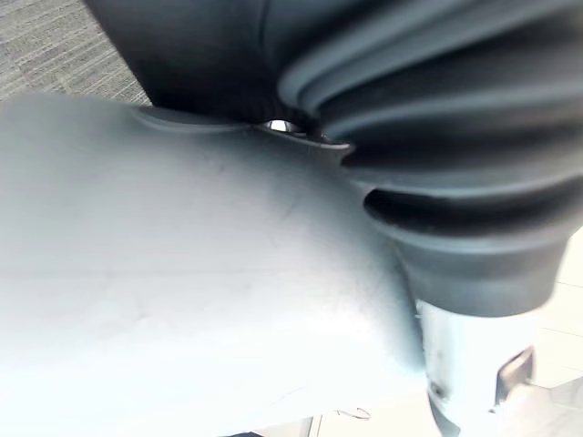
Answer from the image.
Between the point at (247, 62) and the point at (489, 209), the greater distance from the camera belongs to the point at (247, 62).
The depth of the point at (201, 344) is 0.06 meters.
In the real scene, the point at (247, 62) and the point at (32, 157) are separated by 0.06 meters, point to point.
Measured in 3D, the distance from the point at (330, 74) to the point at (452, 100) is 0.03 meters.
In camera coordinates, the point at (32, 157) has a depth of 0.07 meters.
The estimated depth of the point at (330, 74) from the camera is 0.06 meters.
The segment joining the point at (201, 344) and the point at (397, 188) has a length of 0.06 meters.
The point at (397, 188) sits 0.06 meters from the camera.
